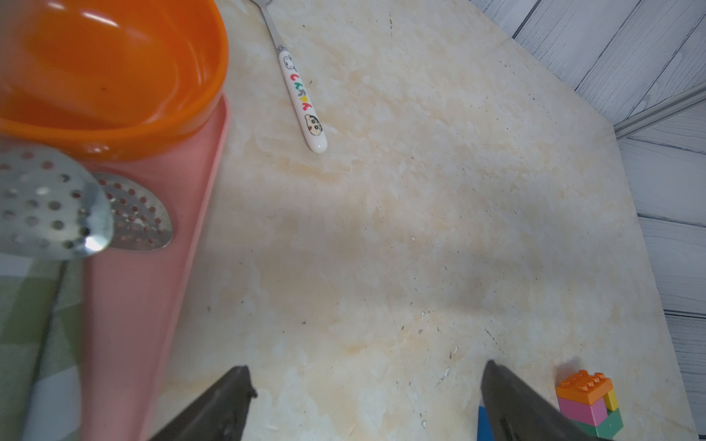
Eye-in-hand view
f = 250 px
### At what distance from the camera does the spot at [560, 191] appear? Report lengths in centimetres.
approximately 40.5 cm

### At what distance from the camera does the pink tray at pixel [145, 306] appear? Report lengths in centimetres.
approximately 12.9 cm

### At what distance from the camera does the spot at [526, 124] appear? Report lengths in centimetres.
approximately 39.9 cm

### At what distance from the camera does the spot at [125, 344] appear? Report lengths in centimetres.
approximately 12.2 cm

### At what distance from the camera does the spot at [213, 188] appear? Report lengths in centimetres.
approximately 15.9 cm

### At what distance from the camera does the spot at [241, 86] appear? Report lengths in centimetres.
approximately 18.3 cm

